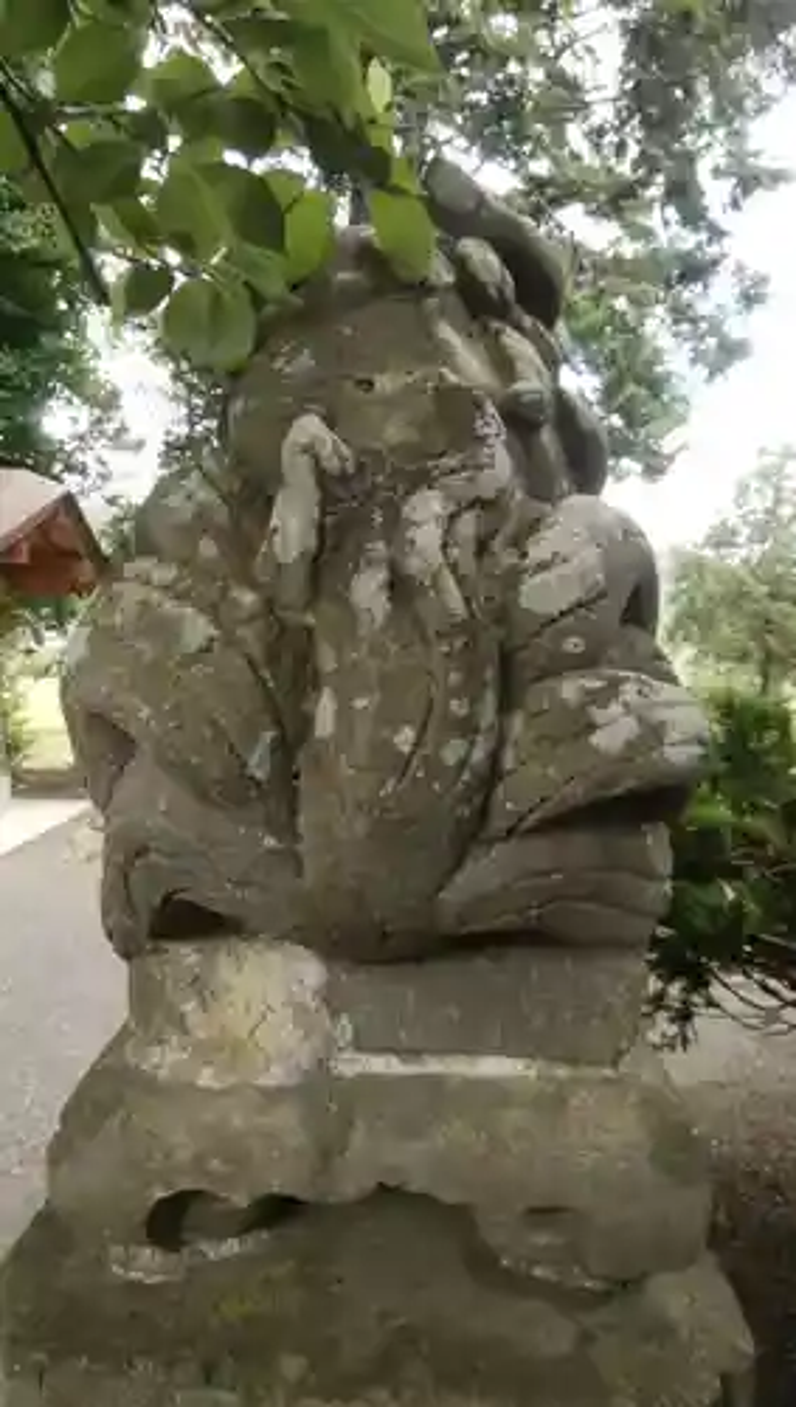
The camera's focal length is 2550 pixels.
Input: Tell me the distance from the viewpoint to the stone komainu statue at (392,640). In meters, please. Just the number.
Output: 2.25
Input: Is the separation between the stone base block at (389,1138) and the camera under 5 meters?
Output: yep
Input: Can you tell if the green leaf at (192,212) is more than 0.75 meters away from the camera?
Output: yep
Input: How far apart are the green leaf at (192,212) and the spot at pixel (473,1186) in real space, point to point? In meters, please. Just the number.
Output: 0.91
Input: From this vantage point, how far off is the spot at pixel (473,1186)? In meters, please. Just the number.
Output: 2.27
